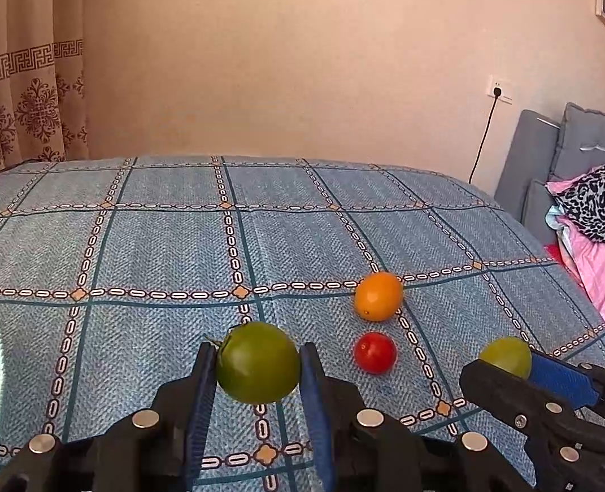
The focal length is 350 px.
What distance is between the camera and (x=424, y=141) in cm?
124.3

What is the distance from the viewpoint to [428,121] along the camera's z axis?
3.928ft

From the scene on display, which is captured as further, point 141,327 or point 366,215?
point 366,215

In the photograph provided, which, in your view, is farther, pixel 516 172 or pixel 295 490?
pixel 516 172

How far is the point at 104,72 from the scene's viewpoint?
2.684ft

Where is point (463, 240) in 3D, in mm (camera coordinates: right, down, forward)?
(190, -8, 379)

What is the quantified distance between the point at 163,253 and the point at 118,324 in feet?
0.277

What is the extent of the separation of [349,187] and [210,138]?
2.387 feet

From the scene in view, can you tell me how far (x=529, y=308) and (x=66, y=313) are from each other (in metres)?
0.422

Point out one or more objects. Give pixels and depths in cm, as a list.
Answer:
- green tomato [257, 362]: 10.7 cm
- blue checked bedspread [157, 247]: 28.1 cm
- orange fruit [378, 296]: 25.2 cm
- small red tomato [374, 353]: 21.4 cm

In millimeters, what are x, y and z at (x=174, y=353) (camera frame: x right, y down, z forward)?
(-81, 69, 204)

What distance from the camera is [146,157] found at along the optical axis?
1.504ft

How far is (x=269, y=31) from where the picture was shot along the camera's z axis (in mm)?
901

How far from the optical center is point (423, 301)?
0.293m

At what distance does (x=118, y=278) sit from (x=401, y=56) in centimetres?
115.8

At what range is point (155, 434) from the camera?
6.9 cm

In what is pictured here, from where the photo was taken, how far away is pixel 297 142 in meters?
1.131

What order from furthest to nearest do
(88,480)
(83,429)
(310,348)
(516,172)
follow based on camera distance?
(516,172), (83,429), (310,348), (88,480)
